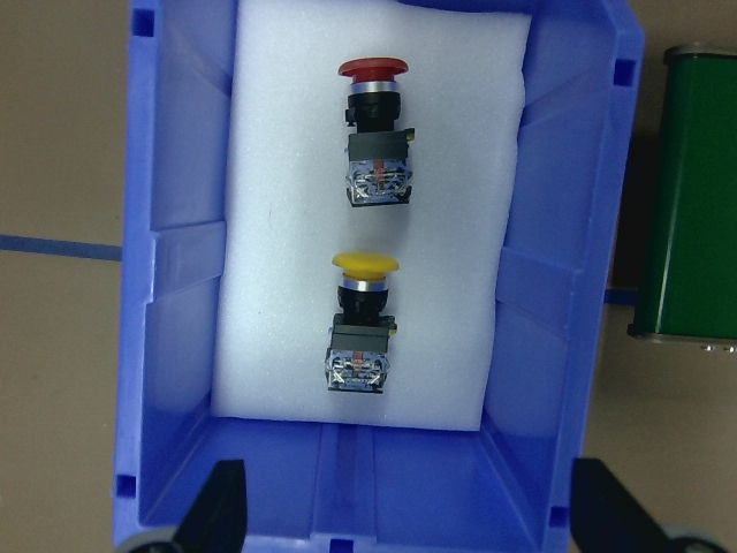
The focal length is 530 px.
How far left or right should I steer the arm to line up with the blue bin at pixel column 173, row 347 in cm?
left: 10.9
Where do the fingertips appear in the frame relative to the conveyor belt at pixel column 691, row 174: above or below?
Below
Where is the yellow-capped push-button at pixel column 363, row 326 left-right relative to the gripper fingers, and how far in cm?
left: 1.8
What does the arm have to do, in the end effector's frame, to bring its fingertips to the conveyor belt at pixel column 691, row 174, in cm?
right: 15.9, then up: 9.9, then forward: 14.0
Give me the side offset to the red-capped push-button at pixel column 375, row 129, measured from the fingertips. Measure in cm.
left: 1.1
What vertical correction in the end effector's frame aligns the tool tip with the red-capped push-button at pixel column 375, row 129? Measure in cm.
up: 12.3
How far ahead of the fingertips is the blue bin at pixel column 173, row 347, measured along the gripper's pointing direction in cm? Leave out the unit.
10.0
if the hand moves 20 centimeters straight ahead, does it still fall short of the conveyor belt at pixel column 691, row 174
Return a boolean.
False
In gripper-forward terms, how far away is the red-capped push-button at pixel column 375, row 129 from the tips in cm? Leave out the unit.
14.6
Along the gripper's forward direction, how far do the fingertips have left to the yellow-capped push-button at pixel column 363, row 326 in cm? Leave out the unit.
14.5
